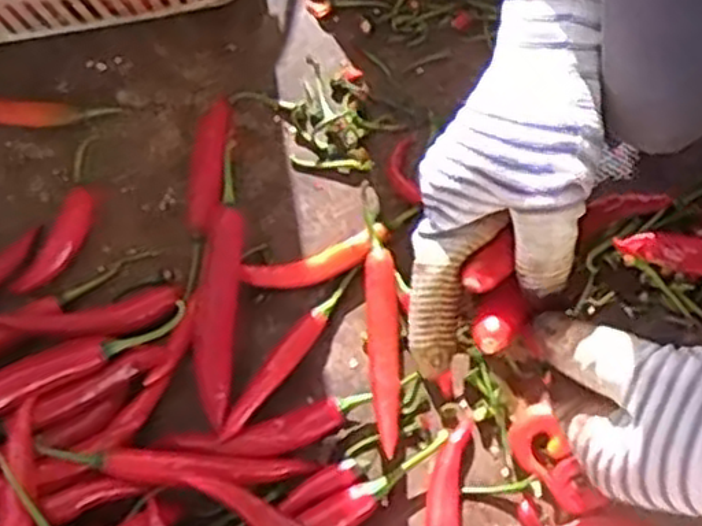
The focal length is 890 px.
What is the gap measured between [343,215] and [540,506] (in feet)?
0.685

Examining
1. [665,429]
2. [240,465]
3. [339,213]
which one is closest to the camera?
[665,429]

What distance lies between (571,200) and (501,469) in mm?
210

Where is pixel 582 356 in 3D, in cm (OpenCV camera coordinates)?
(9.7, 3.9, 37.1)

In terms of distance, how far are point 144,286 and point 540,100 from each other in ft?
0.943

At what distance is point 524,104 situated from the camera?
1.245ft

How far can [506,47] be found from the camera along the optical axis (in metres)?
0.383

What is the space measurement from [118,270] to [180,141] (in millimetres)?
92

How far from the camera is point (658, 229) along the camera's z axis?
1.677ft

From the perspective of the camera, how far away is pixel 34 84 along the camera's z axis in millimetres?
603

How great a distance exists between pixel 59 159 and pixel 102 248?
7.1 cm

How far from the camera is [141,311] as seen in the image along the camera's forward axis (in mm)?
538

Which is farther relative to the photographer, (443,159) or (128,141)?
(128,141)

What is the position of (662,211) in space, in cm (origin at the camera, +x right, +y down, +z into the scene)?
(18.5, -3.0, 51.3)

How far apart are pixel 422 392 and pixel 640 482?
0.182 meters

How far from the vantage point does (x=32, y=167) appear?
588mm

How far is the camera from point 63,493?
19.04 inches

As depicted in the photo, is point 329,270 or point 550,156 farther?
point 329,270

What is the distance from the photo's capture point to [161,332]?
1.727ft

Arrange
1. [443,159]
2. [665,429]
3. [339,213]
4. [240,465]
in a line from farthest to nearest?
[339,213] > [240,465] > [443,159] > [665,429]

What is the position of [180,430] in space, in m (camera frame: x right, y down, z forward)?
(-0.100, 0.098, 0.538)

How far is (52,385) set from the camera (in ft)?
1.657
